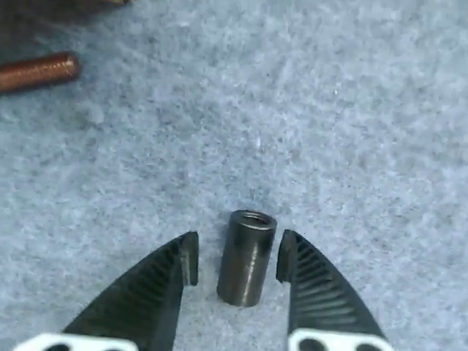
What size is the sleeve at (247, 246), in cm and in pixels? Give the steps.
Physical span ≈ 3.6 cm
Opposite edges: (235, 305), (255, 211)
Span in the image = sqrt((255 - 235)^2 + (305 - 211)^2) = 96 px
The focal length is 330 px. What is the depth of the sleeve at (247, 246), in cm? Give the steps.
Distance from the camera = focal length * physical span / span in the image = 330 * 3.6 / 96 = 12.4 cm
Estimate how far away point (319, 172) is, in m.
0.133
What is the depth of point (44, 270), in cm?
13.6
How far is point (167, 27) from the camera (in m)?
0.117
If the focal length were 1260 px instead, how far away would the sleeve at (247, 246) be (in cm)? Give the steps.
Distance from the camera = focal length * physical span / span in the image = 1260 * 3.6 / 96 = 47.2 cm
